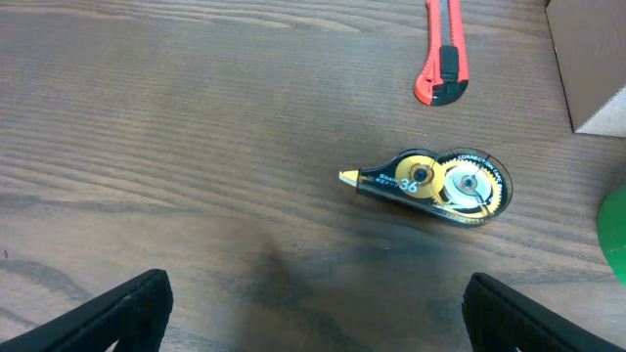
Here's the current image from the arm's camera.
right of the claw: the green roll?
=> Yes
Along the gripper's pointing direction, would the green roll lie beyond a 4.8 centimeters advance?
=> Yes
